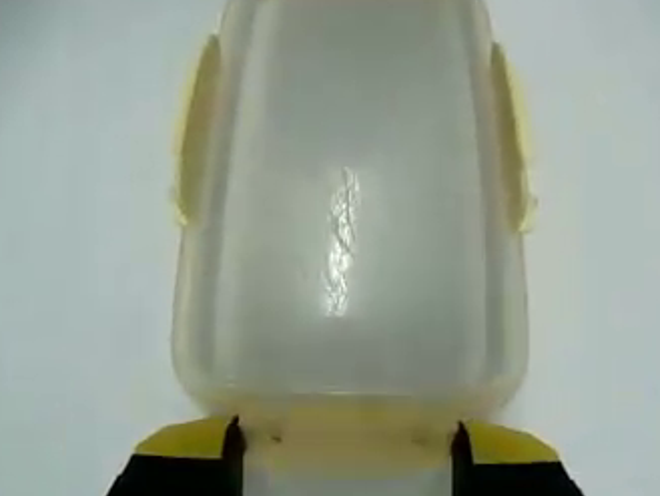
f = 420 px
the surface at column 652, row 111 z distance from camera	0.150 m
the container seen at column 348, row 221 / the surface at column 652, row 111 distance	0.158 m
the surface at column 89, row 67 or the container seen at column 348, row 221 farther away	The surface at column 89, row 67
the surface at column 492, row 77 vs the surface at column 384, row 406 nearer	The surface at column 384, row 406
the surface at column 155, row 183 depth (from camera)	0.146 m
the surface at column 167, row 7 camera depth	0.167 m
the surface at column 95, row 360 camera range	0.133 m
